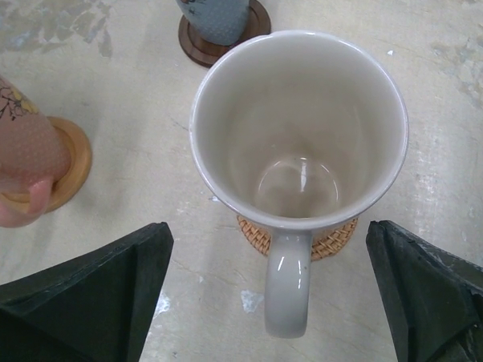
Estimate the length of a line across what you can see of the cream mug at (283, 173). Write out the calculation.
Actual span ≈ 7.9 cm
Edge pixels: (191, 118), (356, 216)
Apparent span = √((356 - 191)² + (216 - 118)²) = 192 px
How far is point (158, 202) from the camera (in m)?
0.284
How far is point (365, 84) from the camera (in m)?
0.162
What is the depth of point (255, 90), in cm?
18.0
